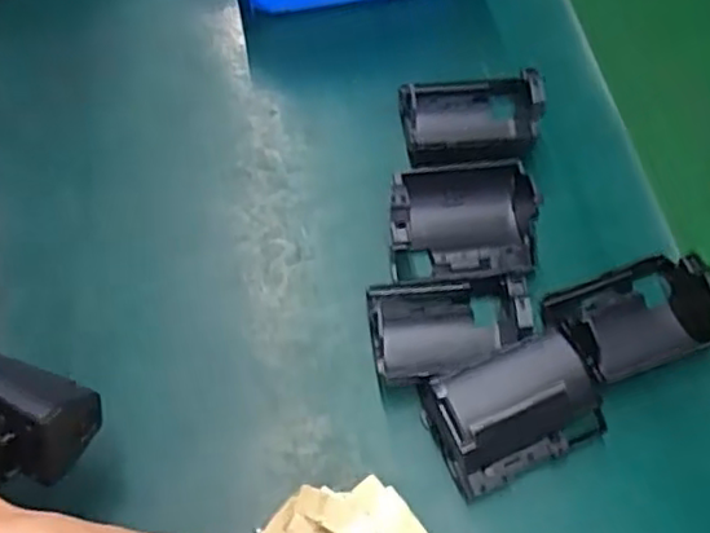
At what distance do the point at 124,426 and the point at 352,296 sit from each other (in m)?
0.120

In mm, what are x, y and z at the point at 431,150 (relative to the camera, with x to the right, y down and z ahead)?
(39, -58, 409)

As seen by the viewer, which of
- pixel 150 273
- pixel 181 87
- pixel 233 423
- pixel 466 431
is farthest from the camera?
pixel 181 87

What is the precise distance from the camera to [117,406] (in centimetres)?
36.6

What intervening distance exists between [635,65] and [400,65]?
15.3cm

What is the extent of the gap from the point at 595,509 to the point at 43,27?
0.401 meters

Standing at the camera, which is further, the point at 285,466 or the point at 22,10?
the point at 22,10

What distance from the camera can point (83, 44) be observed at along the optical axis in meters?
0.481

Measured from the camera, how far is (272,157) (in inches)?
17.11

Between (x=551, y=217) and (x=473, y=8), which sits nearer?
(x=551, y=217)

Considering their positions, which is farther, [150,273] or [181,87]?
[181,87]

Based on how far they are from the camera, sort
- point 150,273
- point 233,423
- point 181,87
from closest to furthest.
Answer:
point 233,423 < point 150,273 < point 181,87

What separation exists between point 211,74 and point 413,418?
231 mm

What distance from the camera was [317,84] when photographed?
1.499ft

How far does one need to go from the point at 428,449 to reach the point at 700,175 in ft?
0.791

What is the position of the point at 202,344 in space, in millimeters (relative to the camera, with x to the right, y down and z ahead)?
(-72, 37, 382)

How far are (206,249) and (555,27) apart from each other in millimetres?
242

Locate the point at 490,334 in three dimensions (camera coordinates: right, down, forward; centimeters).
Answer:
(6.3, 3.2, 37.6)

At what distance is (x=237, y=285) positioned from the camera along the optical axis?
39.8 centimetres

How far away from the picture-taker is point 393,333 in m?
0.375

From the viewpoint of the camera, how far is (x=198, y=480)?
352 mm

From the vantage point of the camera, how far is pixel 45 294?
15.75 inches

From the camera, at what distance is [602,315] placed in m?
0.389
